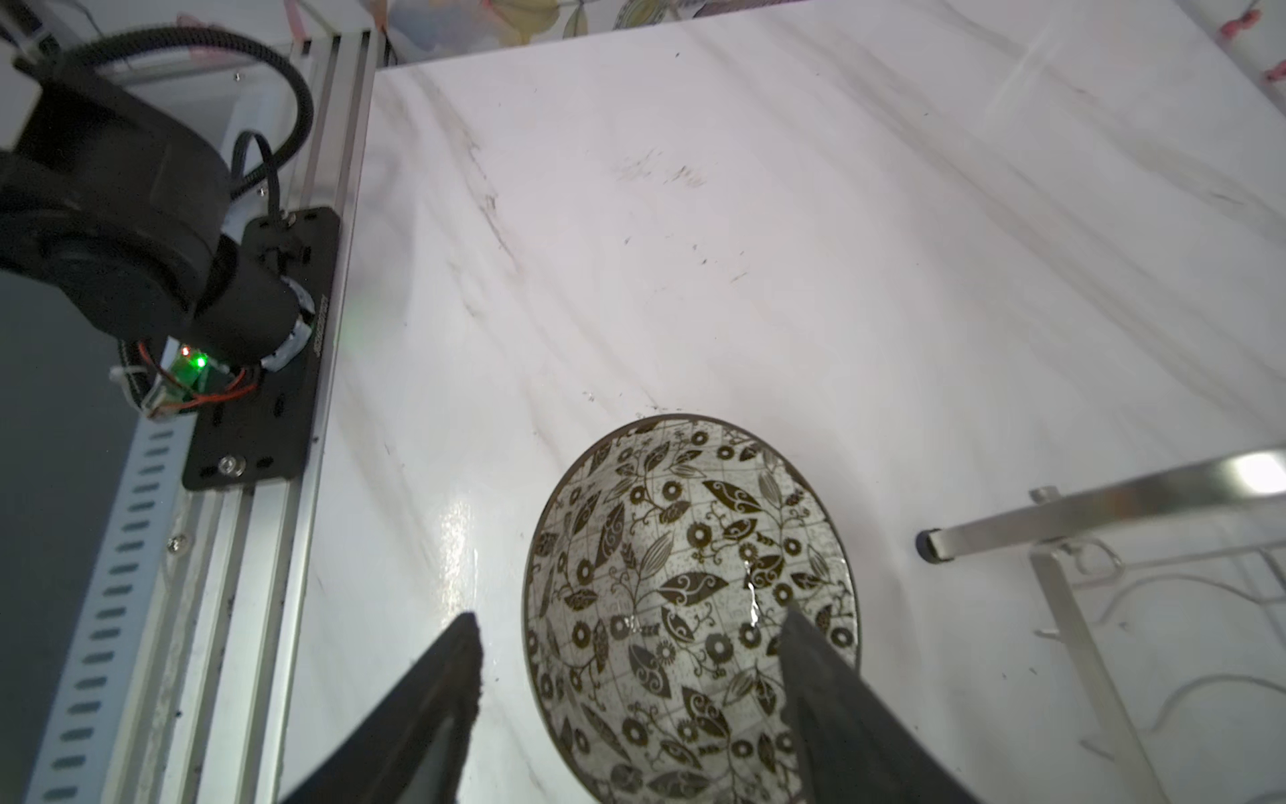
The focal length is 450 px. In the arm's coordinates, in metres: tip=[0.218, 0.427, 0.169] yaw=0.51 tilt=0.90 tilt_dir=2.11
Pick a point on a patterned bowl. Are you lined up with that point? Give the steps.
Patterned bowl: at (668, 557)
Going straight down, the gripper lands at: (630, 621)
Gap right in the image ≈ 0.017 m
Gap up in the image ≈ 0.024 m
Image right, in the arm's axes = (cos(yaw), sin(yaw)) = (cos(0.51), sin(0.51)) = (0.873, 0.488)
Image up, in the arm's axes = (-sin(yaw), cos(yaw)) = (-0.488, 0.873)
Move = gap right · image right + gap up · image up = 0.017 · (0.873, 0.488) + 0.024 · (-0.488, 0.873) = (0.003, 0.029) m
Target = tip + move = (0.218, 0.427) + (0.003, 0.029) = (0.221, 0.456) m
Distance to move = √(0.003² + 0.029²) = 0.029 m
Lined up (within 0.02 m)? 0.029 ≥ 0.02, so no
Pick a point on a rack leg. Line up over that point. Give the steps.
Rack leg: at (933, 547)
Going straight down, the gripper lands at: (630, 621)
Gap right in the image ≈ 0.155 m
Gap up in the image ≈ 0.029 m
Image right, in the arm's axes = (cos(yaw), sin(yaw)) = (cos(0.51), sin(0.51)) = (0.873, 0.488)
Image up, in the arm's axes = (-sin(yaw), cos(yaw)) = (-0.488, 0.873)
Move = gap right · image right + gap up · image up = 0.155 · (0.873, 0.488) + 0.029 · (-0.488, 0.873) = (0.121, 0.101) m
Target = tip + move = (0.218, 0.427) + (0.121, 0.101) = (0.339, 0.528) m
Distance to move = √(0.121² + 0.101²) = 0.158 m
Lined up before moving (within 0.02 m)? 0.158 ≥ 0.02, so no
